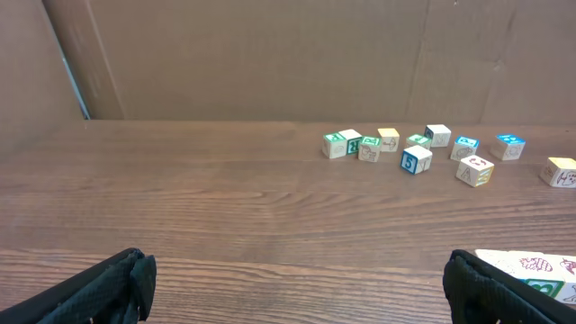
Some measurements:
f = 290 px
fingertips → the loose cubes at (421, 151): 38.7 cm
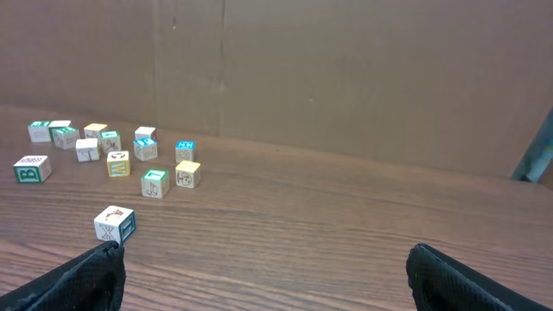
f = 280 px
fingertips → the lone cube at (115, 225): 28.4 cm
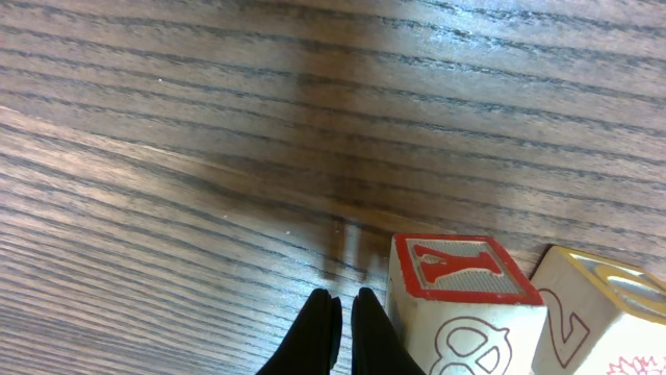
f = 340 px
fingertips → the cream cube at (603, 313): 6.5 cm
